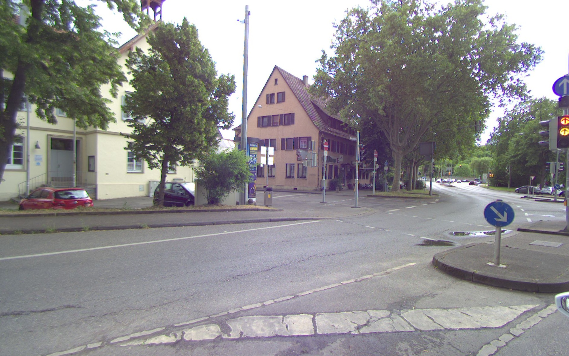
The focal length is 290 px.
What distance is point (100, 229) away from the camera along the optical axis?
7.41 meters

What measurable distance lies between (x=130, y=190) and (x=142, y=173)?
1556 millimetres

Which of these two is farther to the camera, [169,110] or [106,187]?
[106,187]

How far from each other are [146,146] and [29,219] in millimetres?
4317

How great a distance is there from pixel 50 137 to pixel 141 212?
19370 mm

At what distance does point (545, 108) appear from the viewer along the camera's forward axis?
2284 inches

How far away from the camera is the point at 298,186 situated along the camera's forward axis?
110 feet

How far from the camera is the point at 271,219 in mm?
10044

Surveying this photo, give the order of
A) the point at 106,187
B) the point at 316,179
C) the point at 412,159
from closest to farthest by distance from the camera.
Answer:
the point at 106,187
the point at 316,179
the point at 412,159

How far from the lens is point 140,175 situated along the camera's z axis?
2260cm

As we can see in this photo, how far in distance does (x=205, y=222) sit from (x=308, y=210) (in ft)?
17.4

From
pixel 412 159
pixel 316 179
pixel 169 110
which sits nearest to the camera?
pixel 169 110

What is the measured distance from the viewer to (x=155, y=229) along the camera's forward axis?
771cm

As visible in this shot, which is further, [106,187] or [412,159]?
[412,159]

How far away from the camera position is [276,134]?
3530 centimetres

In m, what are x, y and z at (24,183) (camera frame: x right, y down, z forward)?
(-17.36, 0.23, 19.31)

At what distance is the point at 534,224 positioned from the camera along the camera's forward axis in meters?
9.77

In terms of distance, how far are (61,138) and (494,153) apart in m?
89.4

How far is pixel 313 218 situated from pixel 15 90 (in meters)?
11.4

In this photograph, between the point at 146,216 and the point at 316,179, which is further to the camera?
the point at 316,179

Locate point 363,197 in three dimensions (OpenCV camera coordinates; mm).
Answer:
(6222, 1311, 23553)

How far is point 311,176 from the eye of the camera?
32.7m

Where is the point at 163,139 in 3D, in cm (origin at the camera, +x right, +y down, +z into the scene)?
(-518, -165, 1225)
